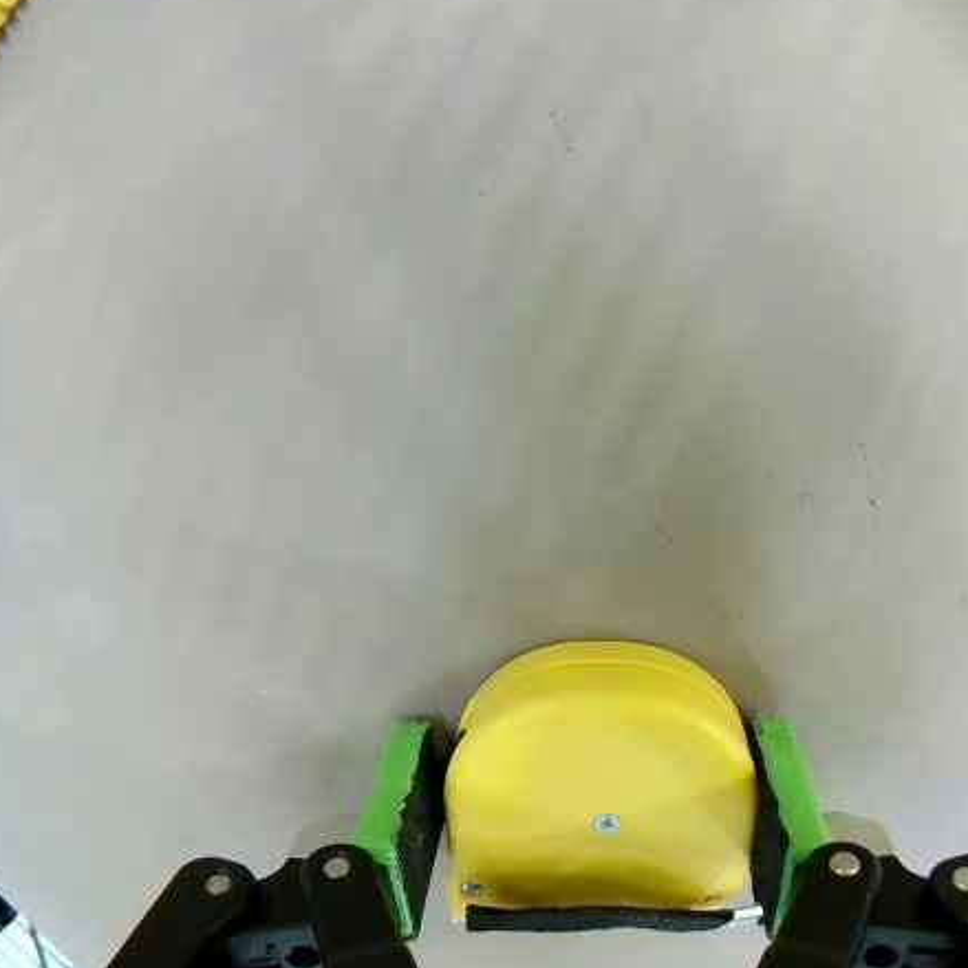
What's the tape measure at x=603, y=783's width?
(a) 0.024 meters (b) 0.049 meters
(b)
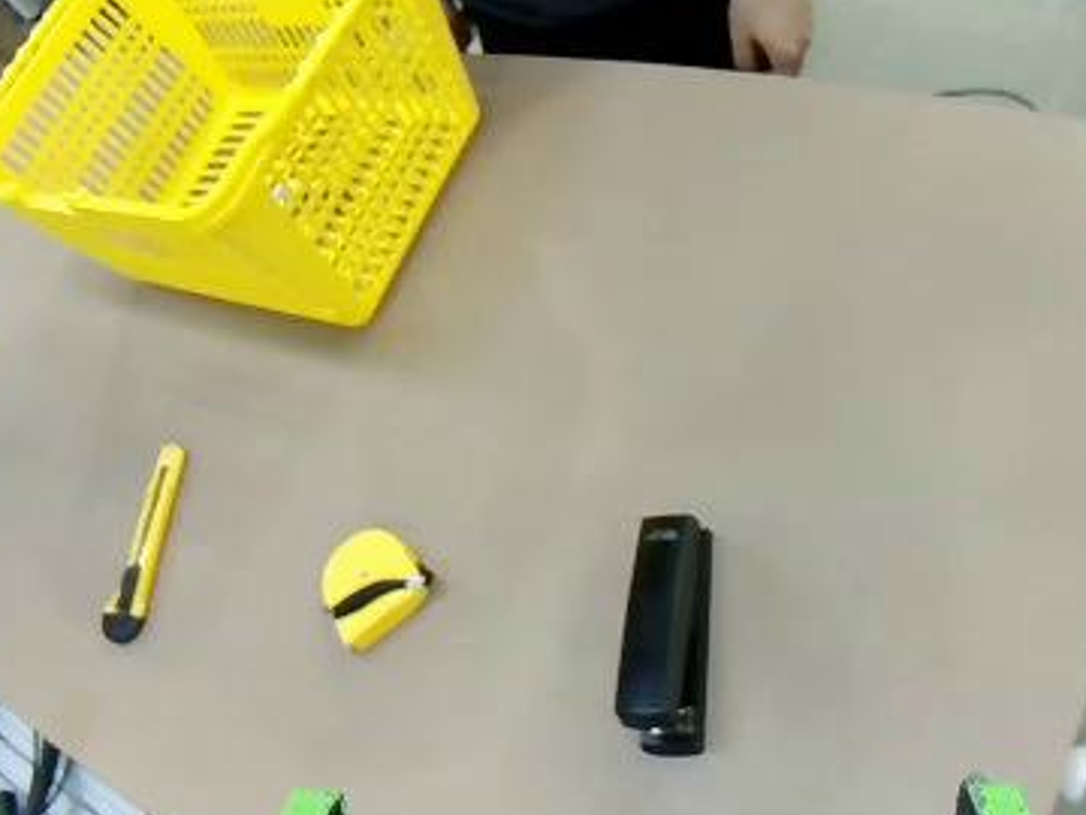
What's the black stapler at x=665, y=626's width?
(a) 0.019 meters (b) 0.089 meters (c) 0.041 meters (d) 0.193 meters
(c)
